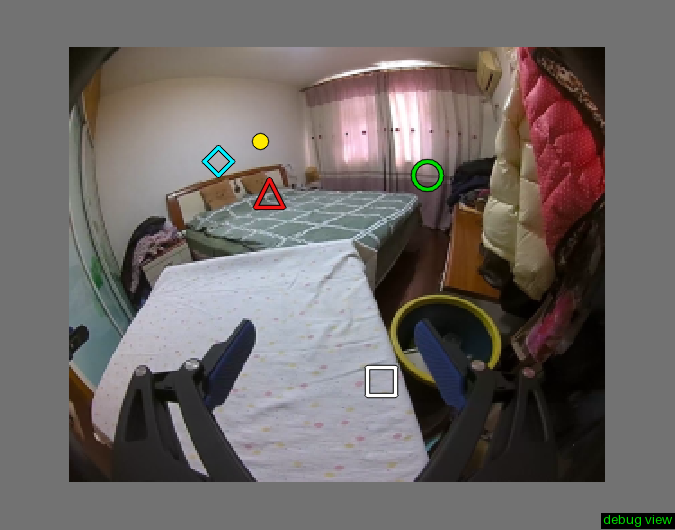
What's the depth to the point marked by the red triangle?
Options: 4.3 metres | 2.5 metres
2.5 metres
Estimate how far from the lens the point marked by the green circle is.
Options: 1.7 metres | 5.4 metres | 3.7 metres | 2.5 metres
2.5 metres
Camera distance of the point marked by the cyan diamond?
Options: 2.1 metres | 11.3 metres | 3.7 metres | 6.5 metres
2.1 metres
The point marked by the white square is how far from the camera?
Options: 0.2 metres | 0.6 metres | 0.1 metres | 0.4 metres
0.2 metres
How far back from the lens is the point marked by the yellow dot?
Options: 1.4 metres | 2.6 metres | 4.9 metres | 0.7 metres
2.6 metres
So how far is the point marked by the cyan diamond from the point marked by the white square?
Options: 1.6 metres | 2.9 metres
2.9 metres
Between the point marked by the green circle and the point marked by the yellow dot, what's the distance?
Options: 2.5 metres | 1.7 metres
2.5 metres
